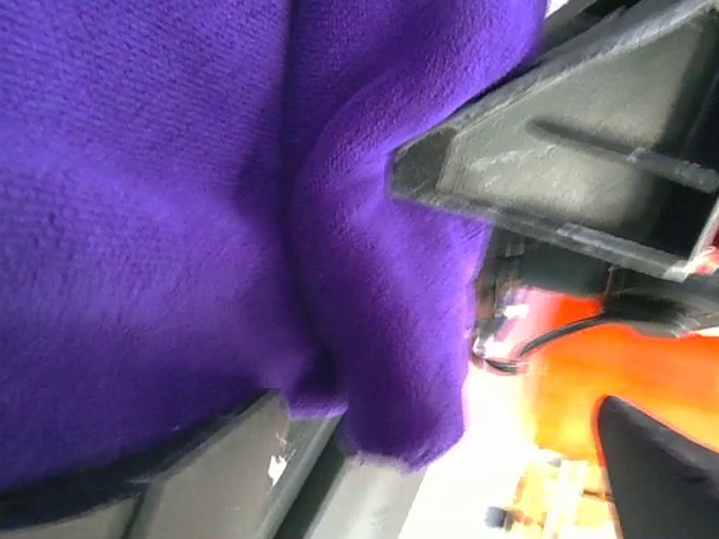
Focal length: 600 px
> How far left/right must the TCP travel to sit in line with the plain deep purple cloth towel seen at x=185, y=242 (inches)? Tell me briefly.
Estimate: 1.8 inches left.
